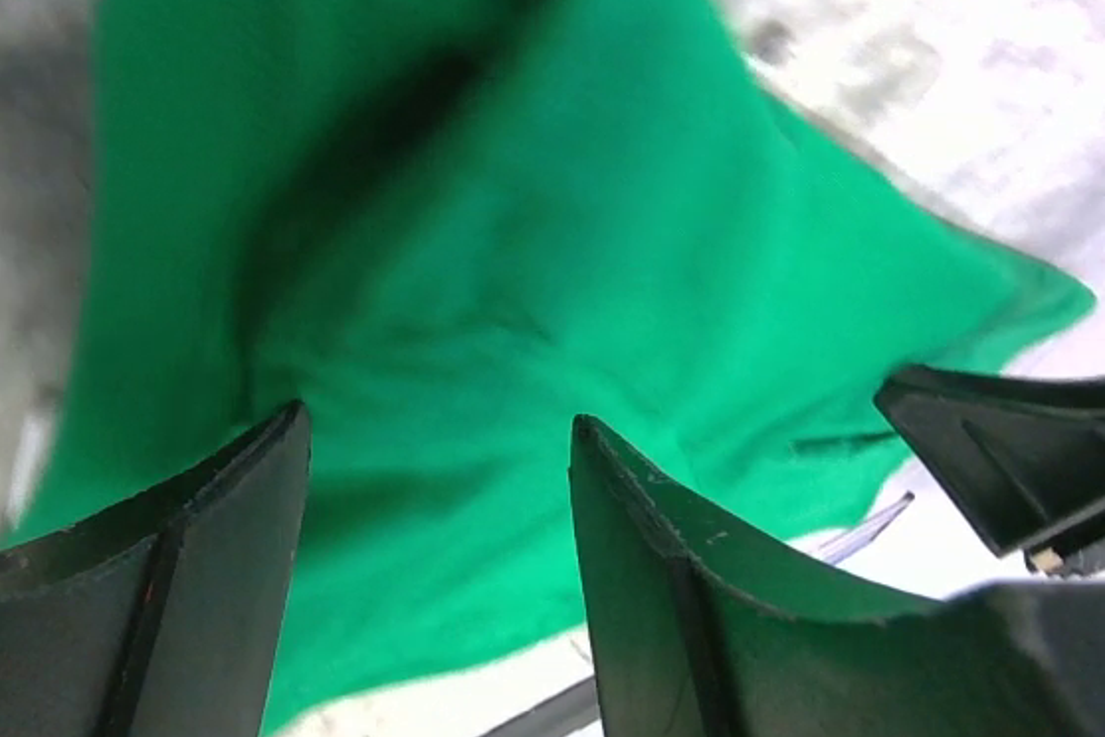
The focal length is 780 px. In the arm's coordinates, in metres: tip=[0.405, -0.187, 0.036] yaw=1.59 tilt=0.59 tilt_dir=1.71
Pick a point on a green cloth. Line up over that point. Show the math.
Green cloth: pixel (452, 177)
Where the gripper would land: (390, 365)
Gap right in the picture ≈ 0.017 m
Gap up in the picture ≈ 0.041 m
Picture right, in the arm's axes = (cos(yaw), sin(yaw)) = (cos(1.59), sin(1.59)) = (-0.019, 1.000)
Picture up, in the arm's axes = (-sin(yaw), cos(yaw)) = (-1.000, -0.019)
Move = gap right * picture right + gap up * picture up = 0.017 * (-0.019, 1.000) + 0.041 * (-1.000, -0.019) = (-0.041, 0.016) m
Goal = tip + move = (0.405, -0.187) + (-0.041, 0.016) = (0.364, -0.171) m
Distance to move = sqrt((-0.041)^2 + 0.016^2) = 0.044 m
Lined up to begin with (within 0.02 m)? 0.044 >= 0.02, so no
